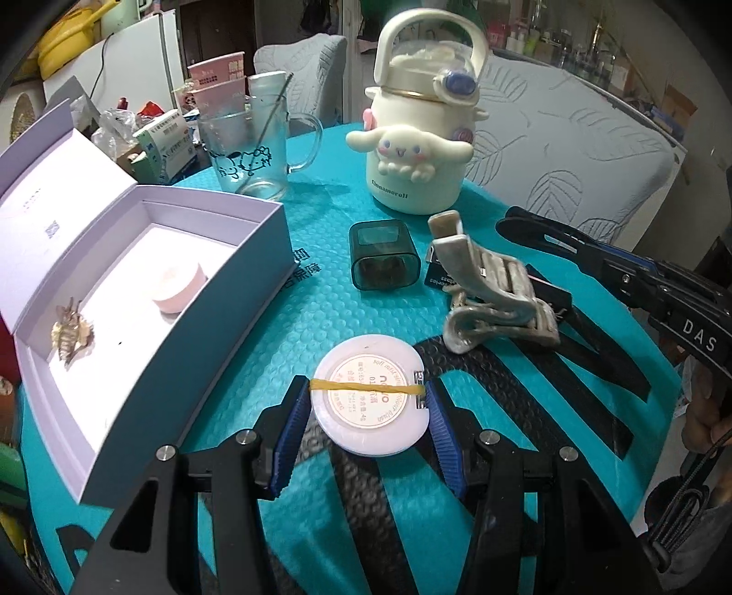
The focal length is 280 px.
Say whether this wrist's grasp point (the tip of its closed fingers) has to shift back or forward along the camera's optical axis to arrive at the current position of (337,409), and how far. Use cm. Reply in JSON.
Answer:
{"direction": "back", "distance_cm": 2.0}

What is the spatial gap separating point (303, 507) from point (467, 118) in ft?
0.925

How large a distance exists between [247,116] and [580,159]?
1.326 feet

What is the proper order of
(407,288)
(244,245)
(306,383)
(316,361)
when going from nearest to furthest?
(306,383) → (244,245) → (316,361) → (407,288)

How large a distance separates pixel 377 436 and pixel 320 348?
8.1 cm

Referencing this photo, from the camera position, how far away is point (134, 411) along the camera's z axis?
0.094m

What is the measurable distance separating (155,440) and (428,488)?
0.497ft

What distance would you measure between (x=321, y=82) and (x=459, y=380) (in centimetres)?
56.5

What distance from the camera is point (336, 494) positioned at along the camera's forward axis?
0.407 ft

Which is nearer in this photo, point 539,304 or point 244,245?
point 244,245

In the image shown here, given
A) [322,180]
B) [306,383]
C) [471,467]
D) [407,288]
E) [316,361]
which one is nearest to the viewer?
[471,467]

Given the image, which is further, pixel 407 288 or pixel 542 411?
pixel 407 288

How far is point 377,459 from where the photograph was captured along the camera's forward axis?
0.446 ft

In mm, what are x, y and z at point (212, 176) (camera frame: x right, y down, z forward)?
(-202, -178, 304)

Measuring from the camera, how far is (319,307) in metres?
0.193

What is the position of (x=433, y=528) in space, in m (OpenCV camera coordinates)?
(0.036, 0.115, 0.112)

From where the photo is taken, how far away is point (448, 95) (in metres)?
0.150

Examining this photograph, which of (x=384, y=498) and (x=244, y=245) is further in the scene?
(x=244, y=245)

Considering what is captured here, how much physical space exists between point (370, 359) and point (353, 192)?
21.7 cm

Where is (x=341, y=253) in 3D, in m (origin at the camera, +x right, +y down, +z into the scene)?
(-0.019, -0.046, 0.225)

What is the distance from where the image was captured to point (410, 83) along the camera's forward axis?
15.6 cm

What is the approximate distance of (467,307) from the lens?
161mm

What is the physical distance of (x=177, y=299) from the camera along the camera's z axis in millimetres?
171

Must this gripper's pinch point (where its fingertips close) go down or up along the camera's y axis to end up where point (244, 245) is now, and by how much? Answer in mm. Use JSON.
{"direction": "up", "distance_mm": 72}

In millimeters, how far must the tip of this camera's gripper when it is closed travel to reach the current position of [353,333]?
55

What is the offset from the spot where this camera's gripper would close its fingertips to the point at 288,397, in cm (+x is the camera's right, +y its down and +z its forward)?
(-2.9, -0.1, -2.9)

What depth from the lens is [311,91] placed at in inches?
17.68
